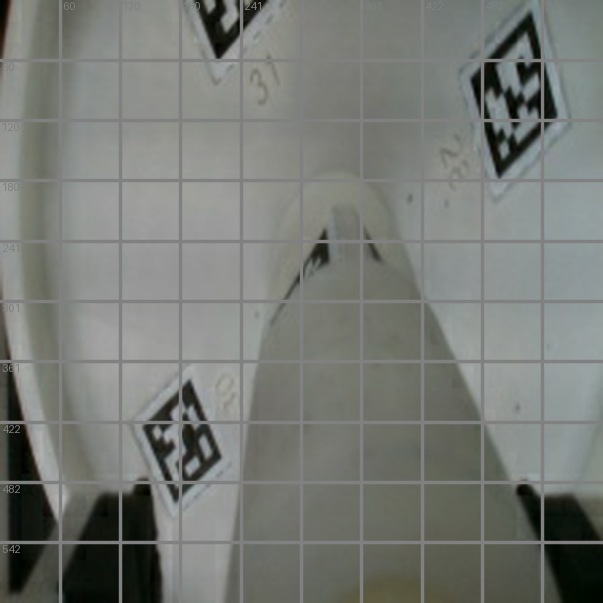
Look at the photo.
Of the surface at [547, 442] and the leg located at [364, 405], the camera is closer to the leg located at [364, 405].
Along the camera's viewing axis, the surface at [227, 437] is 0.148 m out.
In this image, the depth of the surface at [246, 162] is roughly 0.131 m.
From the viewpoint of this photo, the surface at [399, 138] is 0.129 m away.
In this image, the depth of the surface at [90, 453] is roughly 0.148 m.
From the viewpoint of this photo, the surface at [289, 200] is 0.133 m away.
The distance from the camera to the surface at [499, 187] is 0.132 m.
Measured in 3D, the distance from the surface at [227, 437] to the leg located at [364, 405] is 0.106 m.
